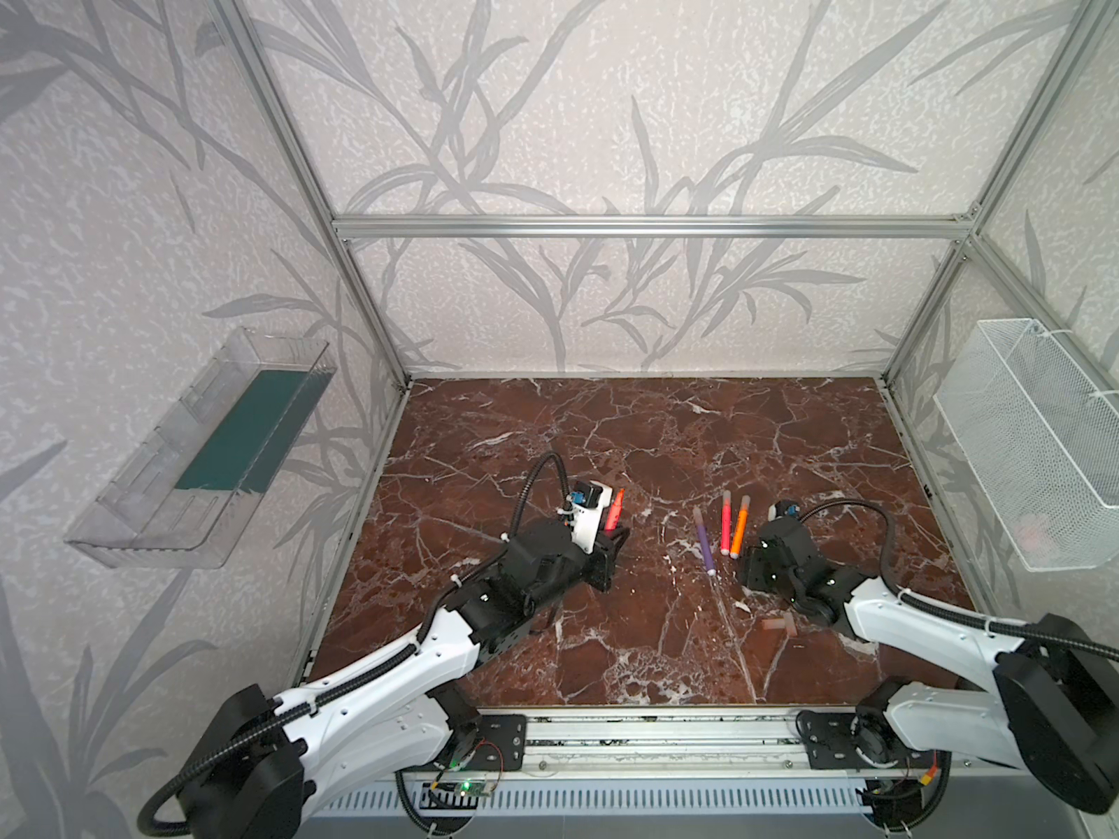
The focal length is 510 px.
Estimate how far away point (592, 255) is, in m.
1.041
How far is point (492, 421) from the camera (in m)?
1.155
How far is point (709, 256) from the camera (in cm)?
104.6
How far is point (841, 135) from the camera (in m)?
0.867
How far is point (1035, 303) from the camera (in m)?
0.832
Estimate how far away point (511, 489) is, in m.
1.041
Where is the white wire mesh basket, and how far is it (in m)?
(1066, 476), 0.642 m
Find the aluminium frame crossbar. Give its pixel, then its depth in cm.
(622, 227), 97.1 cm
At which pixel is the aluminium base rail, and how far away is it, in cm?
(606, 742), 76.6 cm
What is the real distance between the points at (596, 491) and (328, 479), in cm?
61.8
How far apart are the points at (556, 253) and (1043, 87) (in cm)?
83.9
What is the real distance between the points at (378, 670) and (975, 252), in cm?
115.9
